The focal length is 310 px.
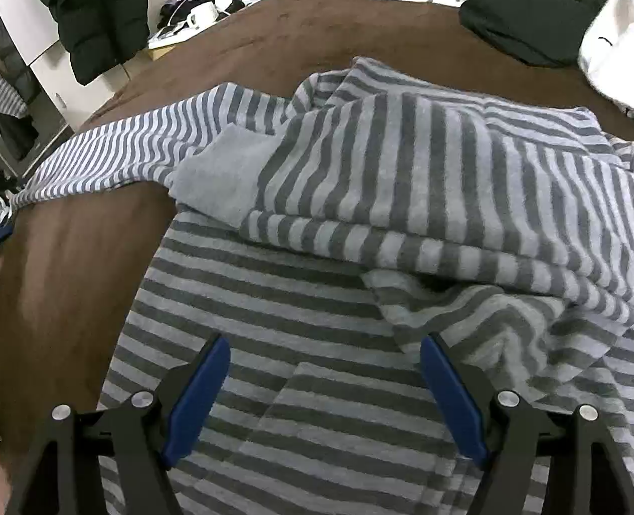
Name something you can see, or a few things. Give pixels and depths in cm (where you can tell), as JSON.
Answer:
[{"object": "black garment", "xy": [525, 16]}, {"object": "grey-and-white striped sweater", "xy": [375, 272], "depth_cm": 14.9}, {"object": "brown bed cover", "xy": [73, 272], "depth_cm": 23.4}]

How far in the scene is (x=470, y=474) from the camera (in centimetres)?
11.1

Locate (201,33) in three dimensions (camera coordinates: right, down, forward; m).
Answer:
(-0.254, -0.486, 0.507)

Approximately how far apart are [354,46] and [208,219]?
1.089ft

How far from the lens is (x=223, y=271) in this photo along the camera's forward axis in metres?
0.199

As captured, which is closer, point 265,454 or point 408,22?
point 265,454

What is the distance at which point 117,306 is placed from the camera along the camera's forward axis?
20.8 cm

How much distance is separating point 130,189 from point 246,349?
22.1 cm

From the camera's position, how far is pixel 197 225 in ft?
0.721

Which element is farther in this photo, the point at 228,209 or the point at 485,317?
the point at 228,209

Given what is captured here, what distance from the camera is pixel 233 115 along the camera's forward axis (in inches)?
10.53

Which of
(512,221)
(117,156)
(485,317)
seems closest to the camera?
(485,317)

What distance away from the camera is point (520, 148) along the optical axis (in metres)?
0.160

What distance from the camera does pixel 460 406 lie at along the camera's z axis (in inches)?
2.84

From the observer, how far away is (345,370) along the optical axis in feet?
0.505

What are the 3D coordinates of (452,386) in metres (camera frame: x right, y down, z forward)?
(0.040, 0.038, 0.080)

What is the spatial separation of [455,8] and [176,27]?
44.89 inches

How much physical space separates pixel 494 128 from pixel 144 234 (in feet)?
0.990
